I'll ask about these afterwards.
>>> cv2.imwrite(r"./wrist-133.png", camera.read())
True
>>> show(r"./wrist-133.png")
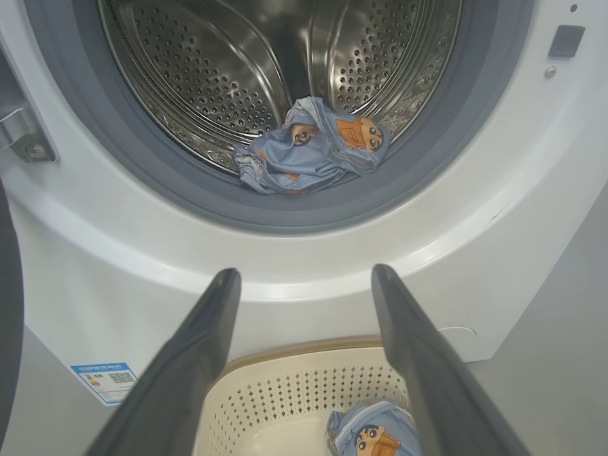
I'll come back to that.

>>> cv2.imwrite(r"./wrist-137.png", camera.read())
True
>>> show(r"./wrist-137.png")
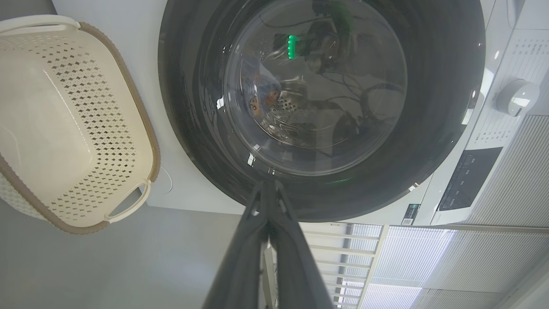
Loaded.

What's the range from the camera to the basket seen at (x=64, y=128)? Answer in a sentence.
The camera is 0.382 meters from the basket seen at (x=64, y=128).
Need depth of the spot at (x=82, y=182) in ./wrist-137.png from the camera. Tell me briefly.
Roughly 0.402 meters.
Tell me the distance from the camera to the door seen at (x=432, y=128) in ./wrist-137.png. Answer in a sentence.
I'd say 0.304 meters.
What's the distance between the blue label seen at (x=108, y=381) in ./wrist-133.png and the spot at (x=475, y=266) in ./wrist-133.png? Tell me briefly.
0.453 meters
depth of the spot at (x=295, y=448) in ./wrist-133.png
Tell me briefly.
About 0.431 meters from the camera.
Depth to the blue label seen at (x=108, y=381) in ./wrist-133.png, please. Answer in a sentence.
I'd estimate 0.410 meters.
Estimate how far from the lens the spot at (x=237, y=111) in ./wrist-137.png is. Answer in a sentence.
The camera is 0.374 meters from the spot at (x=237, y=111) in ./wrist-137.png.
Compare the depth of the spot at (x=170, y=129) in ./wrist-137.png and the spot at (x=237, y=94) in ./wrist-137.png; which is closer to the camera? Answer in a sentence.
The spot at (x=237, y=94) in ./wrist-137.png is closest.
